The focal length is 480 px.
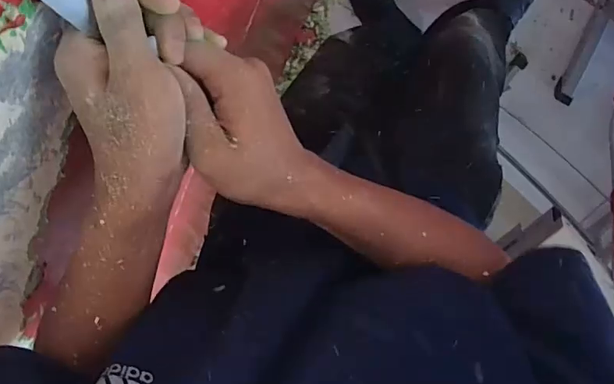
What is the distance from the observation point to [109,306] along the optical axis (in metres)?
0.299

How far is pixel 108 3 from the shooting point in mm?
199

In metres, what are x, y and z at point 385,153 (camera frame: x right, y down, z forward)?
(0.091, -0.045, 0.548)

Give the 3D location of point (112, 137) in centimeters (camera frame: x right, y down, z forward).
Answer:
(-9.4, -2.8, 22.1)

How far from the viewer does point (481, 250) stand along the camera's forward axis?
360 mm

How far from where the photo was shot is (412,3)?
122.2cm

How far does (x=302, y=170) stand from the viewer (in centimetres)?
29.5

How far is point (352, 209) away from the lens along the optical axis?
0.312 metres

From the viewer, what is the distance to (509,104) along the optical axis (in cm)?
127.0

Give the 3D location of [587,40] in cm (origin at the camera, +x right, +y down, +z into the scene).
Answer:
(79.6, -42.6, 112.0)

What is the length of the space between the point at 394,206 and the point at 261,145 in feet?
0.371

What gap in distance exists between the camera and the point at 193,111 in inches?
9.81

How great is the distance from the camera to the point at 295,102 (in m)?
0.683
